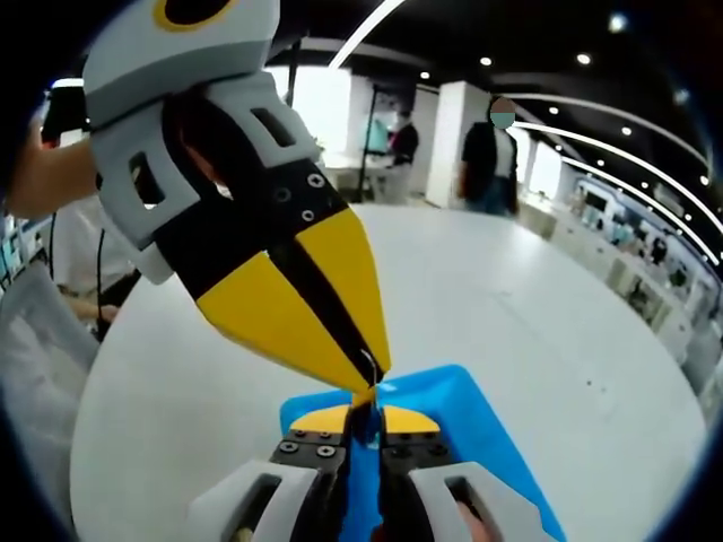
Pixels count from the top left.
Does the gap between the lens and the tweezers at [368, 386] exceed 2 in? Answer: yes
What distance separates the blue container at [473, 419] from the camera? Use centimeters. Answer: about 13.2 cm
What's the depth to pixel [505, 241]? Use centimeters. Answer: about 59.3 cm
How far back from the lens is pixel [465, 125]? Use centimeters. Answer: about 265.2 cm
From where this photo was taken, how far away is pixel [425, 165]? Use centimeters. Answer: about 333.1 cm
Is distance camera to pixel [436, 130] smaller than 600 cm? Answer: yes
